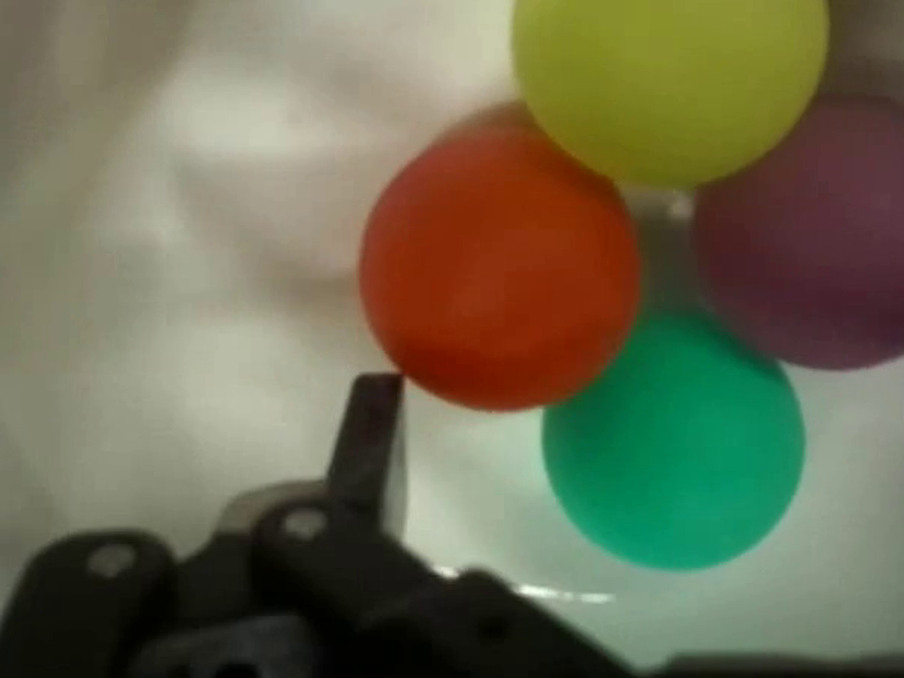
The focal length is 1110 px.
### Quick one: is the red ball located at (500, 261) under 6 cm wide?
Options: Yes | No
Yes

### Tell me the distance between the camera and the purple ball located at (836, 233).
Options: 14.8 cm | 22.8 cm
14.8 cm

### Estimate the distance between the camera and the green ball located at (672, 444).
Options: 15.8 cm | 30.8 cm | 8.1 cm | 4.2 cm
15.8 cm

### What is the distance between the camera and the red ball located at (500, 261)?
Options: 64.8 cm | 30.3 cm | 14.1 cm | 138.7 cm
14.1 cm

